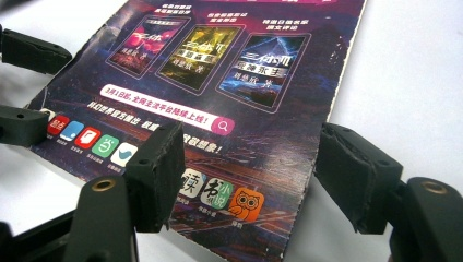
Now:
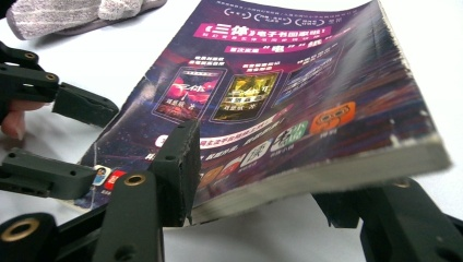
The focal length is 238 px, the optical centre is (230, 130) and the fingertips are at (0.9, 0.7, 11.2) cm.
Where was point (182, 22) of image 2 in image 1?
out of view
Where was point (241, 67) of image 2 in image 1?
[206, 16]
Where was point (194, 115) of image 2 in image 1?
[143, 65]
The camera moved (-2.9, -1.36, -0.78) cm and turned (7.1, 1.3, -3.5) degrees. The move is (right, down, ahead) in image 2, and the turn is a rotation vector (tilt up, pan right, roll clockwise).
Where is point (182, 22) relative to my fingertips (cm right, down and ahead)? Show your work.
Match in image 1: out of view, so can't triangulate
Estimated depth ≈ 28.5 cm
Right of the camera ≈ -5.8 cm
Down from the camera ≈ -13.1 cm
Offset = (right, down, depth) − fingertips = (-5.8, -13.1, 28.5) − (0.9, 0.7, 11.2) = (-6.7, -13.8, 17.3) cm
Between the fingers? no
